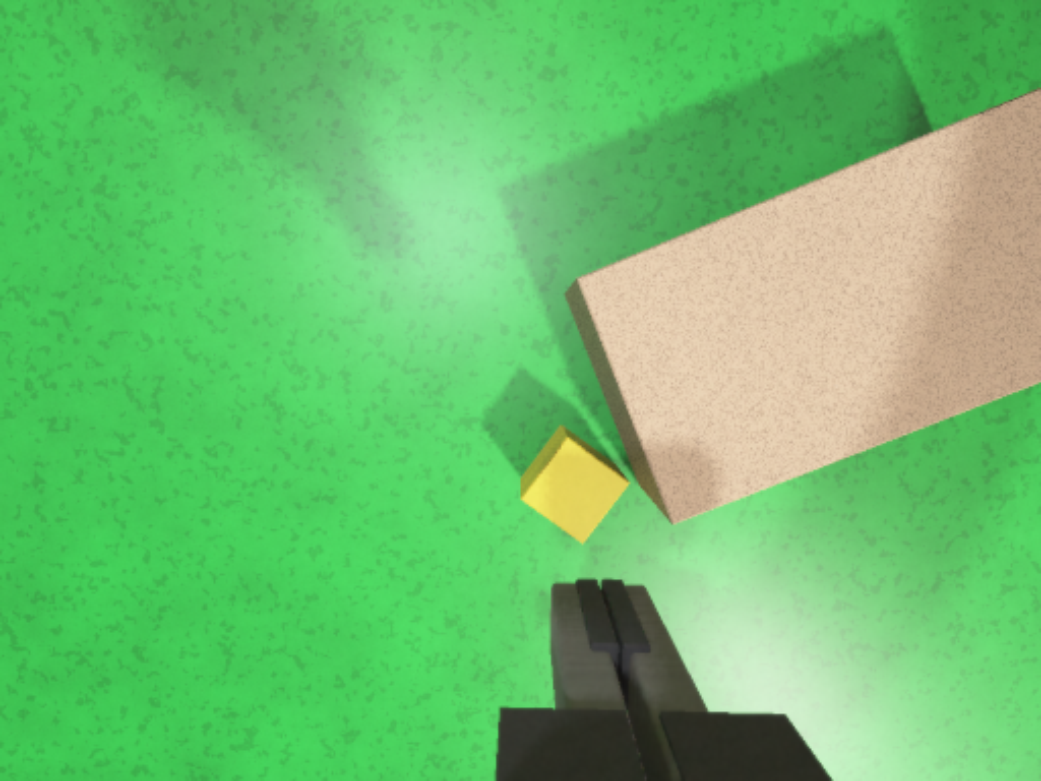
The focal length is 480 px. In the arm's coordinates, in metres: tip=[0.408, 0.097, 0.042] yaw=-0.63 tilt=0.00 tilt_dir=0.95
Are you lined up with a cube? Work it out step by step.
Cube: pixel (572, 485)
Where the gripper would land: (563, 494)
Offset right in the picture ≈ 0.004 m
Offset up in the picture ≈ 0.004 m
Picture right, in the arm's axes = (cos(yaw), sin(yaw)) = (cos(-0.63), sin(-0.63)) = (0.808, -0.589)
Picture up, in the arm's axes = (-sin(yaw), cos(yaw)) = (0.589, 0.808)
Move = offset right × picture right + offset up × picture up = 0.004 × (0.808, -0.589) + 0.004 × (0.589, 0.808) = (0.006, 0.001) m
Goal = tip + move = (0.408, 0.097) + (0.006, 0.001) = (0.414, 0.098) m
Distance to move = √(0.006² + 0.001²) = 0.006 m
Lined up (within 0.02 m)? 0.006 < 0.02, so yes
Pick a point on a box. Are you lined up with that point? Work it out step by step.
Box: pixel (826, 314)
Where the gripper would land: (563, 494)
Offset right in the picture ≈ 0.102 m
Offset up in the picture ≈ 0.083 m
Picture right, in the arm's axes = (cos(yaw), sin(yaw)) = (cos(-0.63), sin(-0.63)) = (0.808, -0.589)
Picture up, in the arm's axes = (-sin(yaw), cos(yaw)) = (0.589, 0.808)
Move = offset right × picture right + offset up × picture up = 0.102 × (0.808, -0.589) + 0.083 × (0.589, 0.808) = (0.131, 0.007) m
Goal = tip + move = (0.408, 0.097) + (0.131, 0.007) = (0.539, 0.104) m
Distance to move = √(0.131² + 0.007²) = 0.131 m
Lined up (within 0.02 m)? 0.131 ≥ 0.02, so no
